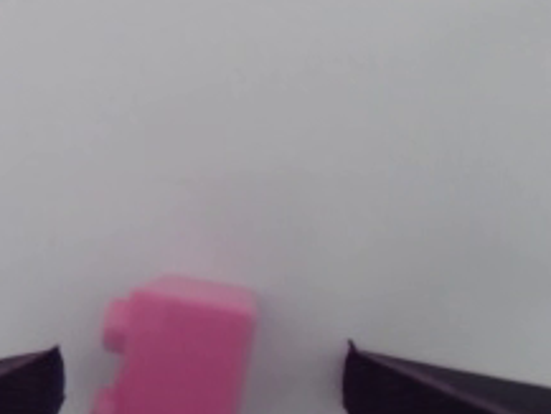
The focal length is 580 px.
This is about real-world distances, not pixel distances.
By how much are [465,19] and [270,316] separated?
79mm

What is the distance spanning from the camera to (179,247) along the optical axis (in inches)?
4.62

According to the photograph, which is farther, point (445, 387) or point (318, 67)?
point (318, 67)

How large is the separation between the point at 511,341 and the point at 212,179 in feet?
0.247

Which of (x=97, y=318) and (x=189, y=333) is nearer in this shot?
(x=189, y=333)

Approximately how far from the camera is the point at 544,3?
0.400ft

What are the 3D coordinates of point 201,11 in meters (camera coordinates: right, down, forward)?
(-0.015, -0.042, 0.119)

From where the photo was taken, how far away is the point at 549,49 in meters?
0.122

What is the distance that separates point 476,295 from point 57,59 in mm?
105

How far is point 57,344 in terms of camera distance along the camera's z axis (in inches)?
4.55

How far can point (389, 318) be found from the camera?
0.388ft

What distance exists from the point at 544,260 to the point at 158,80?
94 millimetres

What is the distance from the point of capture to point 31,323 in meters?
0.116

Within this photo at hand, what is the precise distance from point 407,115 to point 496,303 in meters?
0.045

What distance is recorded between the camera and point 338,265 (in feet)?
0.388

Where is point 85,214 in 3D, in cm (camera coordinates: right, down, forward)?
(-4.0, 0.2, 11.7)

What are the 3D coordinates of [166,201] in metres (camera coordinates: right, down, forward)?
(-0.022, -0.001, 0.117)

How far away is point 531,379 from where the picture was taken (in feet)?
0.391

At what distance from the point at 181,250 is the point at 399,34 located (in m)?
0.066

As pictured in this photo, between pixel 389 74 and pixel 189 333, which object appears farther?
pixel 389 74

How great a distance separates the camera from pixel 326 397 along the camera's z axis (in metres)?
0.117
